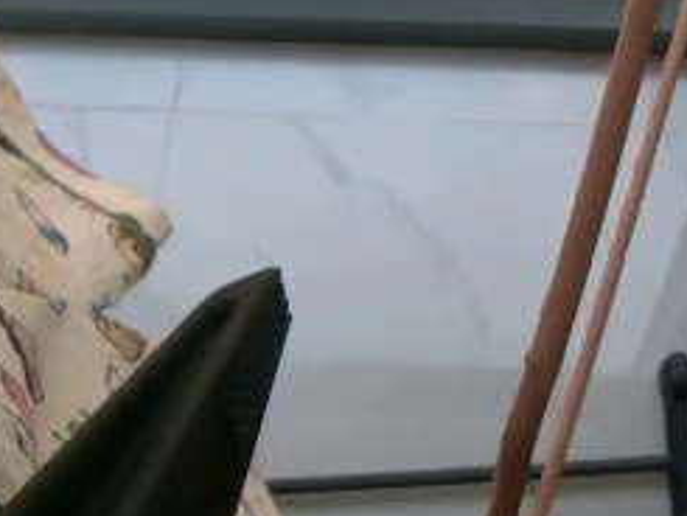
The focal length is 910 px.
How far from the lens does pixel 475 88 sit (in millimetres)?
1094

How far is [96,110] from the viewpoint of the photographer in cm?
115.6

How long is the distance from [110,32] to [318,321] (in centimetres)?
41.3

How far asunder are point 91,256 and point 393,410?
620mm

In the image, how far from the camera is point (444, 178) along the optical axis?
3.520 feet

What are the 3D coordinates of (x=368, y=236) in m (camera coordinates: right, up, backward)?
(0.034, 0.024, -1.069)

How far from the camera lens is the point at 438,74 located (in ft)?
3.627

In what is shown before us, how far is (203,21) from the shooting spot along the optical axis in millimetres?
1100

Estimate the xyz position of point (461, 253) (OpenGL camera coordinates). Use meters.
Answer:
(0.138, 0.005, -1.046)

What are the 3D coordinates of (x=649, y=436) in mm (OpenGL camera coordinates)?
(337, -197, -953)

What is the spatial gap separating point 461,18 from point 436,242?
0.263 meters

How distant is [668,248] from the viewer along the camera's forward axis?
1003mm

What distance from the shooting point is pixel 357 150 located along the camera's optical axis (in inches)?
43.23

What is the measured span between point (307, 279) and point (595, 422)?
1.202 ft

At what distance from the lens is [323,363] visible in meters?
1.041

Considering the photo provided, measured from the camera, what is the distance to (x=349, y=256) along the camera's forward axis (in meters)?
1.067

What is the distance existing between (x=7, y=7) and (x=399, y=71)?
43.7 cm
